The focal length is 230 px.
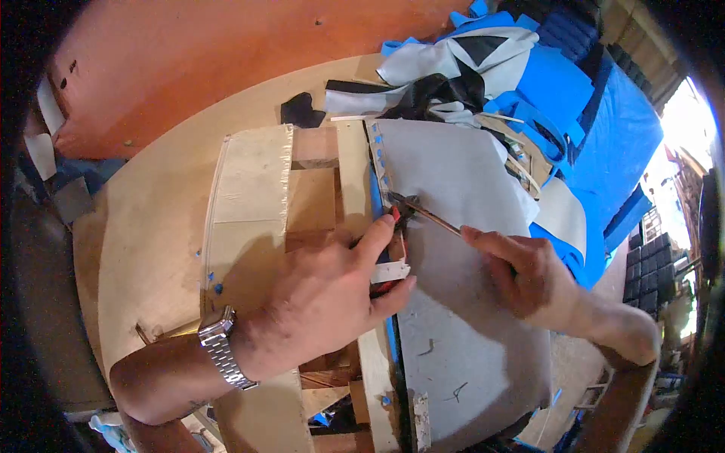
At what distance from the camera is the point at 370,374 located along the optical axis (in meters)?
0.171

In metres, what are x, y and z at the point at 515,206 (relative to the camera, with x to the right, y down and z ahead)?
(0.192, -0.024, 0.255)

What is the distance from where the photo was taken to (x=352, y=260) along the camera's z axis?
16.3 centimetres

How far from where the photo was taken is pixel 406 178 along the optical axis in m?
0.242

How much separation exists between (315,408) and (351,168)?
23.38 inches

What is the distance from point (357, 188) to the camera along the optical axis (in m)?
0.239

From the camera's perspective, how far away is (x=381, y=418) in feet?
0.502

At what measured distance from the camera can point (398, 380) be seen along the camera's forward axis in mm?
167

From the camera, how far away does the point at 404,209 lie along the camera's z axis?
9.00 inches

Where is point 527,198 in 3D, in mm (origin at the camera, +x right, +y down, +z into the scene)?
(707, -117, 833)

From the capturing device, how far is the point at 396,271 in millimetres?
179

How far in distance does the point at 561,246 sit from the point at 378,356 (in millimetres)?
2166

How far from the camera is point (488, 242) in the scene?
6.91 inches

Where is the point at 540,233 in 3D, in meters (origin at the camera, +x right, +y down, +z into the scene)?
(1.335, 0.065, 1.414)
